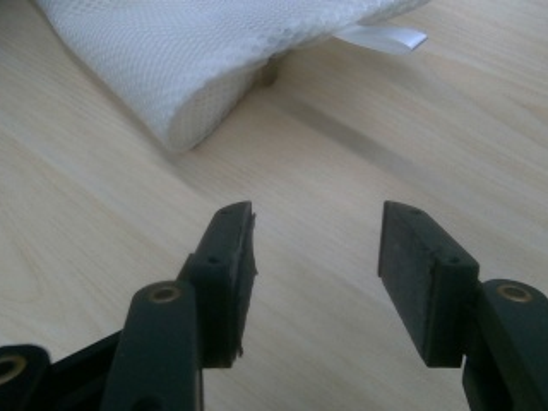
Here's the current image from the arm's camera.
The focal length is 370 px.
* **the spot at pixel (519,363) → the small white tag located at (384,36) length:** 164 mm
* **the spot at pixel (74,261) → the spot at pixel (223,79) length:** 108 mm
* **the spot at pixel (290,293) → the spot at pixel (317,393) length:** 38 mm
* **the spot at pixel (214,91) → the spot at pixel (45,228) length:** 102 mm
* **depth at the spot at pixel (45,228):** 174 mm
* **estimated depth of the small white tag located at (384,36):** 178 mm
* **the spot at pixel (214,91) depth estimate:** 182 mm
